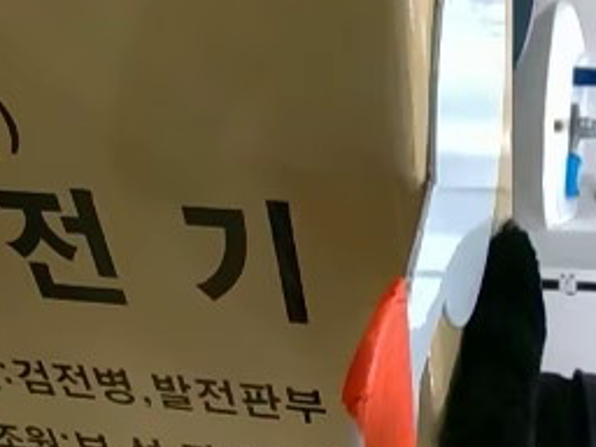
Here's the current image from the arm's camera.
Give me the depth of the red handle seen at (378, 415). The camera is 3.5 in from the red handle seen at (378, 415).
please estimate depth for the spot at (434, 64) 4.5 in or so.
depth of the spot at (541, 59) Approximately 82.6 in.
